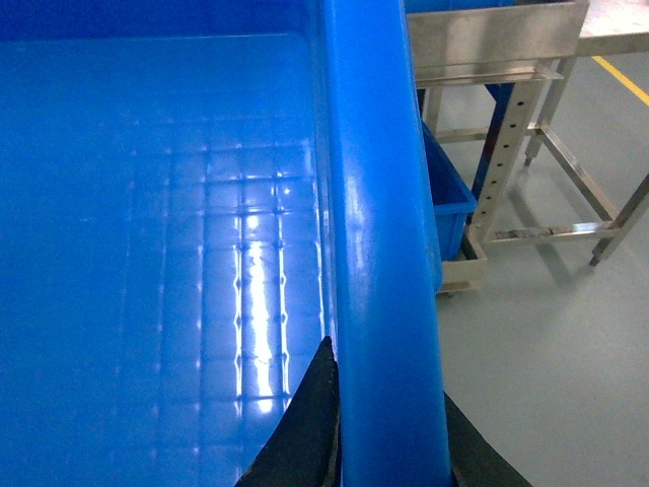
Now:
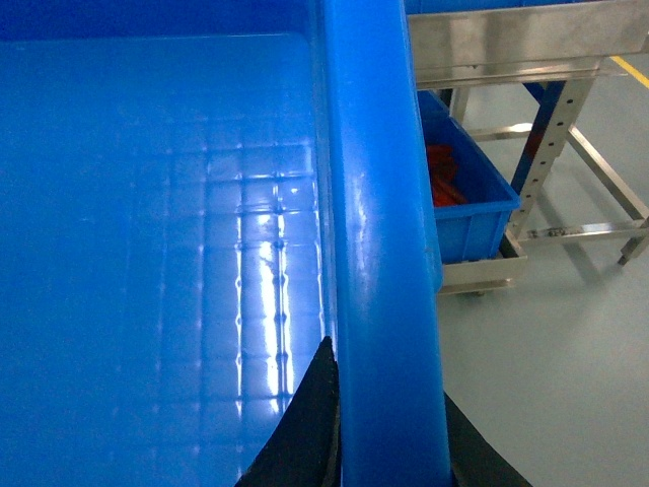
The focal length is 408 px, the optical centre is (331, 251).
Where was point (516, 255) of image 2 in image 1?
[476, 256]
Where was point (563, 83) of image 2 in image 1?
[512, 85]
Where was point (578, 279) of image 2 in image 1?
[550, 280]
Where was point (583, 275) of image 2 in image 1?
[555, 276]
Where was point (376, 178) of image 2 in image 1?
moved
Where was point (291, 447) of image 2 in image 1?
on the gripper
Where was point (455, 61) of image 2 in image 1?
hidden
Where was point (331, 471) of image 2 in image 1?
on the gripper
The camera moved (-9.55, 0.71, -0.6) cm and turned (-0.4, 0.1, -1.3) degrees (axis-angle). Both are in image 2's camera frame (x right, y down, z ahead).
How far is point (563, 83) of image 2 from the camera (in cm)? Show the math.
Match in image 1: (512, 85)
Lens distortion: small
Without the rotation = (512, 85) rotated by (0.4, -0.1, 1.3) degrees = (515, 86)
Parallax in x = 515 - 563 = -48 px
Pixels from centre = 515 - 331 = 184 px
Depth = (focal length * move right - pixels from centre * move ahead) / parallax = (408 * (-9.55) - 184 * (-0.6)) / (-48) = (-3896.4 - (-110.4)) / (-48) = -3786 / (-48) = 78.9 cm
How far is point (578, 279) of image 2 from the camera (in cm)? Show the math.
Match in image 1: (550, 280)
Lens distortion: small
Without the rotation = (550, 280) rotated by (0.4, -0.1, 1.3) degrees = (548, 282)
Parallax in x = 548 - 578 = -30 px
Pixels from centre = 548 - 331 = 217 px
Depth = (focal length * move right - pixels from centre * move ahead) / parallax = (408 * (-9.55) - 217 * (-0.6)) / (-30) = (-3896.4 - (-130.2)) / (-30) = -3766.2 / (-30) = 125.5 cm
